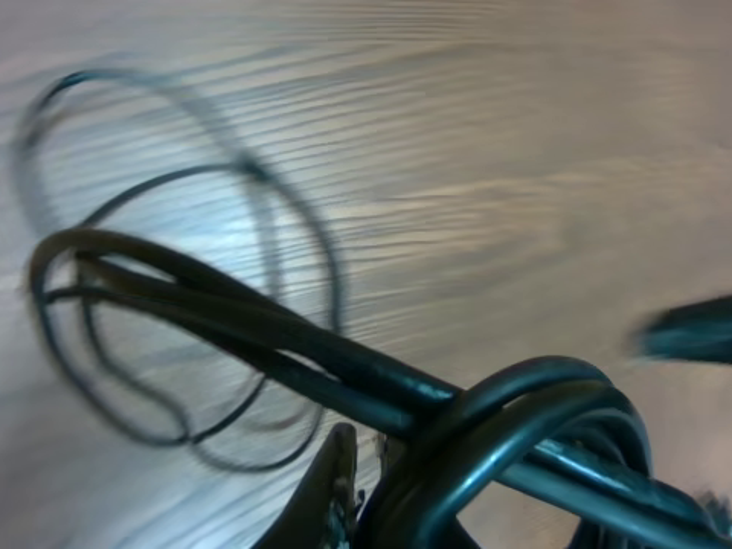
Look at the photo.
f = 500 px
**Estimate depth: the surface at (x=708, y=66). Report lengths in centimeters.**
55 cm from the camera.

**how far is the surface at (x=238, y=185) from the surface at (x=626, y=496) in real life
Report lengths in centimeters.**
I get 31 cm.

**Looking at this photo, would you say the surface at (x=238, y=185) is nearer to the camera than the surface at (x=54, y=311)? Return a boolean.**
false

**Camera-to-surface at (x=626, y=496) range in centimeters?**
8 cm or so.

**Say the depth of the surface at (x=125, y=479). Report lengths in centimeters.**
I'd say 30 cm.

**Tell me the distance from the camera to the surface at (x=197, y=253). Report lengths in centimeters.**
33 cm, roughly.

